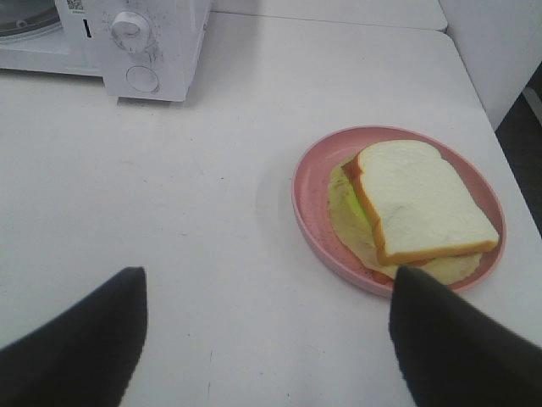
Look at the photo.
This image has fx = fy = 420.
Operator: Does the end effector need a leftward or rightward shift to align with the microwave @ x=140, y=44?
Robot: left
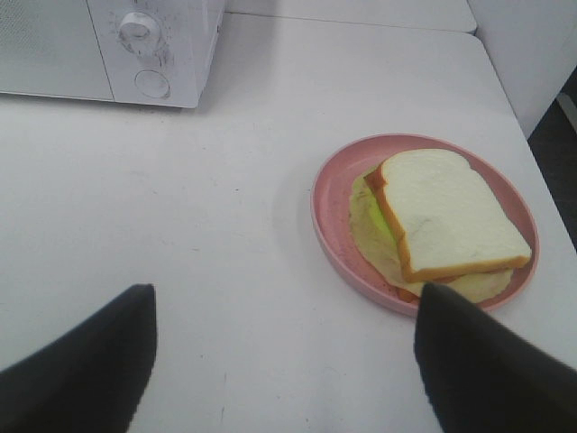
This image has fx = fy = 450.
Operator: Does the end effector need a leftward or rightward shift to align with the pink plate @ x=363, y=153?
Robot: right
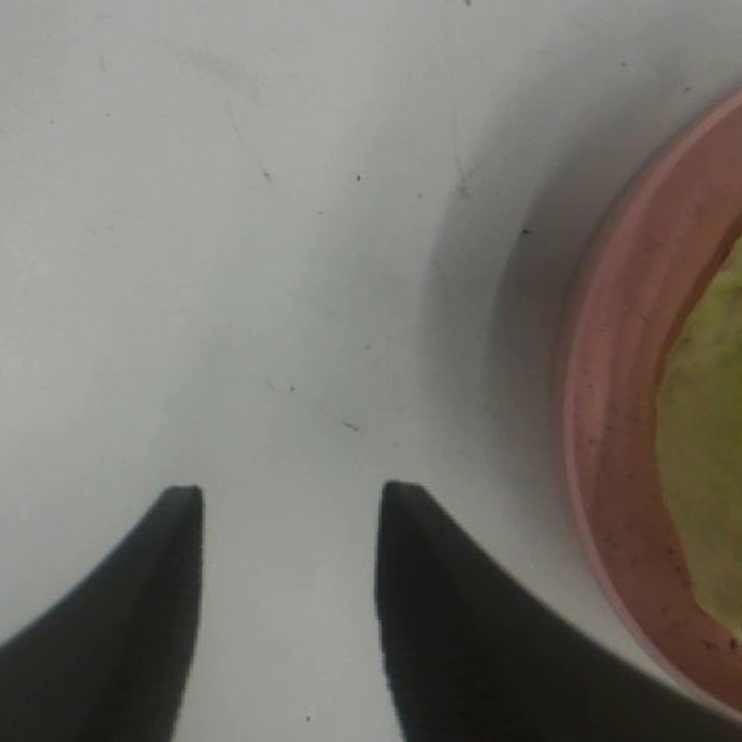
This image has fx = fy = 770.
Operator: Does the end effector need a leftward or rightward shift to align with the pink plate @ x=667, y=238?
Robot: right
